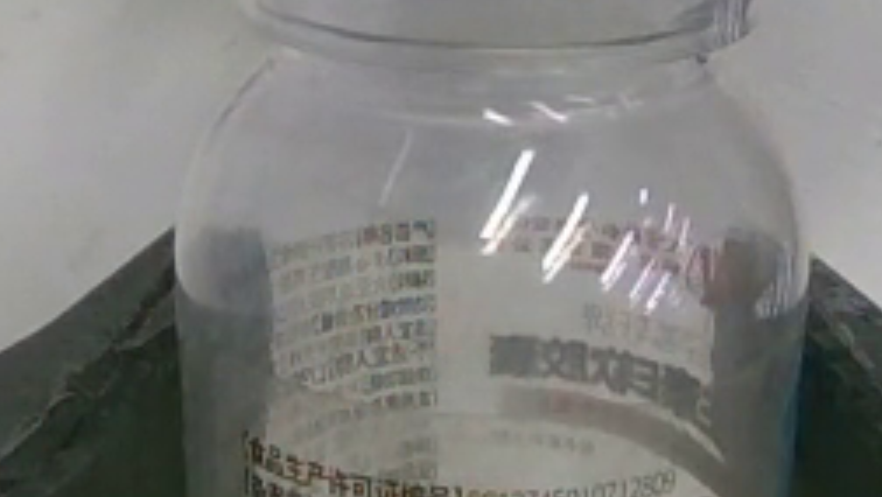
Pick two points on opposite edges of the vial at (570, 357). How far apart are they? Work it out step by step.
Physical span ~ 4.6 cm
Opposite edges: (183, 357), (796, 357)
Span in the image = 796 - 183 = 613 px
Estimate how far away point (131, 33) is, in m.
0.328
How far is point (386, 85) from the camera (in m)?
0.092
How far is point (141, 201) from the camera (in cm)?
31.0
